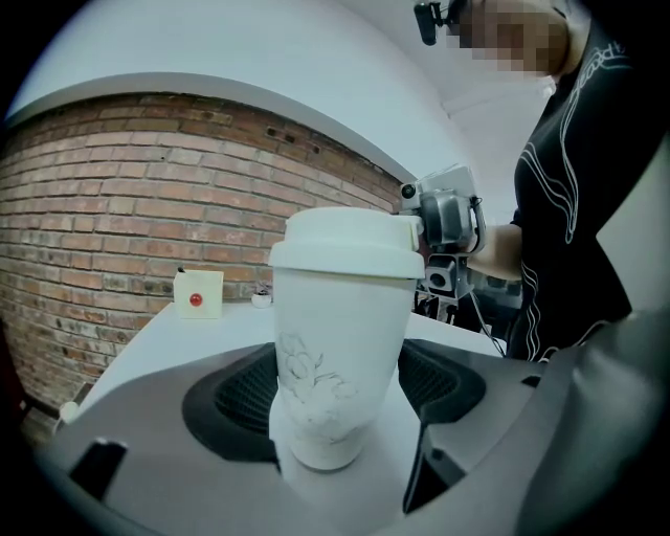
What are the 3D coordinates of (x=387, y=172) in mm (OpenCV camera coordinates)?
(286, -528, 774)

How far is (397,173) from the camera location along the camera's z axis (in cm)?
72.7

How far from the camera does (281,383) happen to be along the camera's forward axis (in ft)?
0.245

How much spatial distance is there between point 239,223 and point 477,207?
21.85 inches

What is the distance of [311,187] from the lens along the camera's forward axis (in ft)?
1.865

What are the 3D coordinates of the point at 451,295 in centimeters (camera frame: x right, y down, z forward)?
(12.4, 3.0, 14.6)

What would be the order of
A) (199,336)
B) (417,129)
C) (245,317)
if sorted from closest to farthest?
(199,336), (245,317), (417,129)

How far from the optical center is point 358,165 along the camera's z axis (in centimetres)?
68.4

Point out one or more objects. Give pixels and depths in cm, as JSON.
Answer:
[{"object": "bottle", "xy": [337, 344], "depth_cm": 5.5}]

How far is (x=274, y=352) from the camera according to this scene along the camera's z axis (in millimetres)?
77

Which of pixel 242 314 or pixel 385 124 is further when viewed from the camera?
pixel 385 124

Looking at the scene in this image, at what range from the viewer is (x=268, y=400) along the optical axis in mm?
67

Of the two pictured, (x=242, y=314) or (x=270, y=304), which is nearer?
(x=242, y=314)

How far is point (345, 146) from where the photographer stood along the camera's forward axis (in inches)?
24.03

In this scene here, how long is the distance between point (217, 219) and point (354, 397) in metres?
0.546

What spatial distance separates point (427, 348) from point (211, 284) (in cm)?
43.7

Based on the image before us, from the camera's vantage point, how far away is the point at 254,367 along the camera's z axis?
2.35 inches

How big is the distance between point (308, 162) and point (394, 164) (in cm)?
41.6
